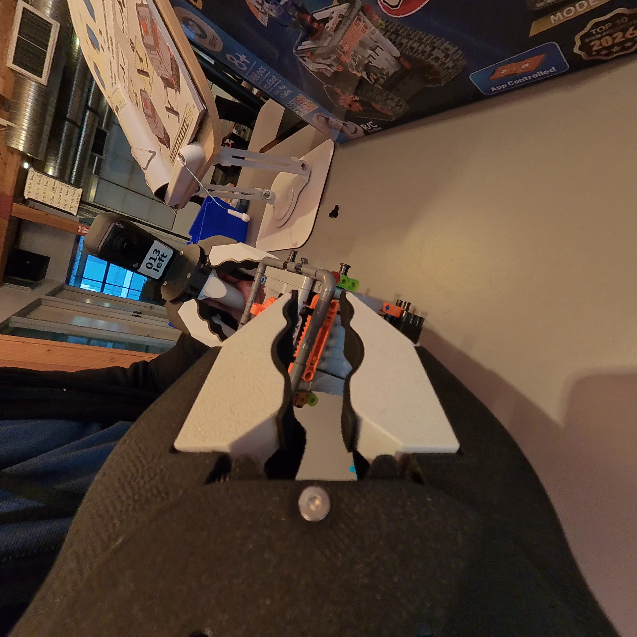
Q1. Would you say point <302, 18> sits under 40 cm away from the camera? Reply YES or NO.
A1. YES

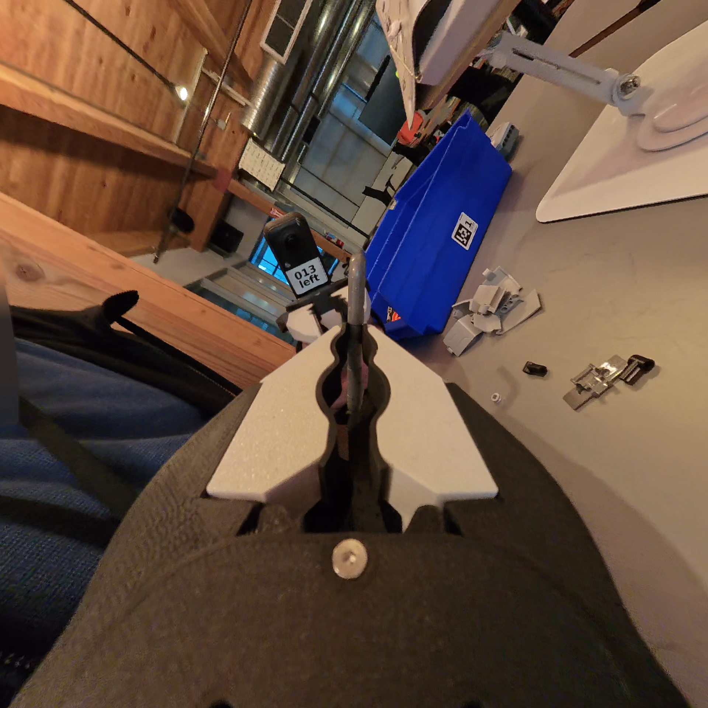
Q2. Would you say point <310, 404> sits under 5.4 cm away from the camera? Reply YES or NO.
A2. NO

